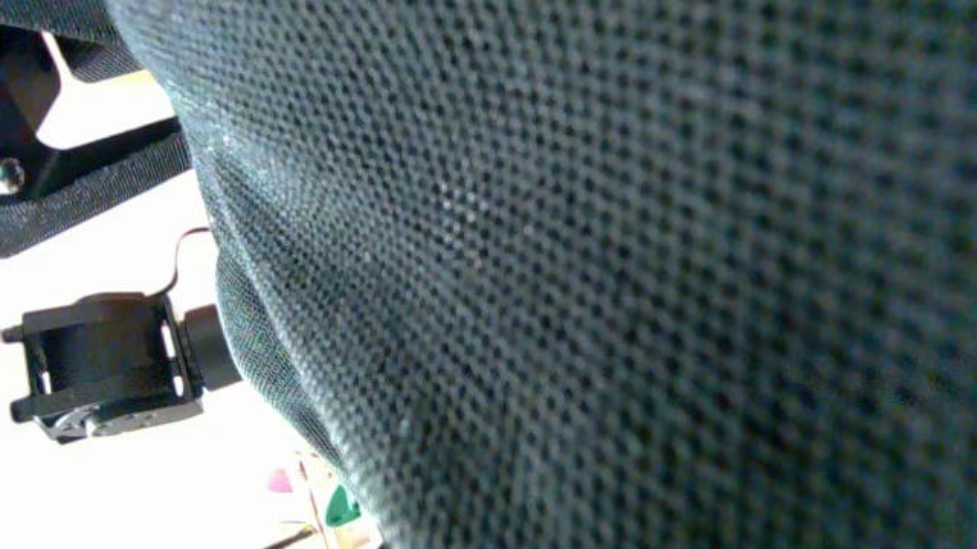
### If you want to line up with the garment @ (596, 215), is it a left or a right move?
Right.

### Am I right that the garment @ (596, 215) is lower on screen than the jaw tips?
No.

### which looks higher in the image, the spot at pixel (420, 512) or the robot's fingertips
The robot's fingertips.

